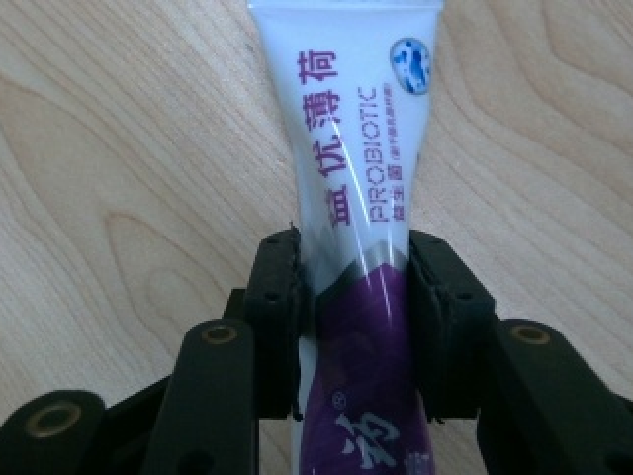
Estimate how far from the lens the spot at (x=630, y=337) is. 11.0 centimeters.
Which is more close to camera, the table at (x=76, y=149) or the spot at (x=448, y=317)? The spot at (x=448, y=317).
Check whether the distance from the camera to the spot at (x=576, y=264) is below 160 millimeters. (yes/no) Yes.
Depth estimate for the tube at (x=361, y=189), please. 8.1 centimeters.
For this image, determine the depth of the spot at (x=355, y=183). 8.1 centimeters.
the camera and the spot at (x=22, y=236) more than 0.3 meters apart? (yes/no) No.
